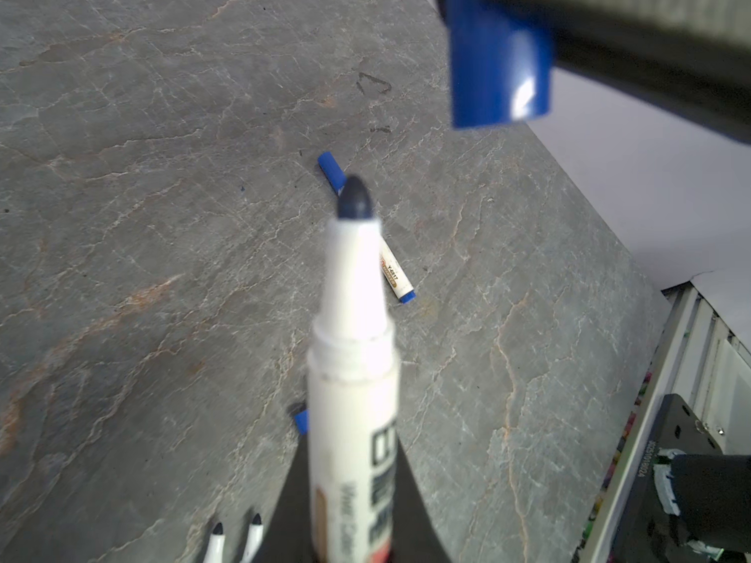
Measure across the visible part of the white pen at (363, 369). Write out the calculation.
Real size ≈ 1.3 cm
Edge pixels: (308, 369), (399, 369)
Apparent size = 399 − 308 = 91 px
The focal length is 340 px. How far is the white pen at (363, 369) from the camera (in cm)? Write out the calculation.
Distance from the camera = focal length × real size ÷ apparent size = 340 × 1.3 ÷ 91 = 4.9 cm
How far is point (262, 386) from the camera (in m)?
0.206
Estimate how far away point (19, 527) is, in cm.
14.5
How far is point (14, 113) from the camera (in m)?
0.215
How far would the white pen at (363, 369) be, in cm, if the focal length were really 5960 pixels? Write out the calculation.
Distance from the camera = focal length × real size ÷ apparent size = 5960 × 1.3 ÷ 91 = 85.1 cm
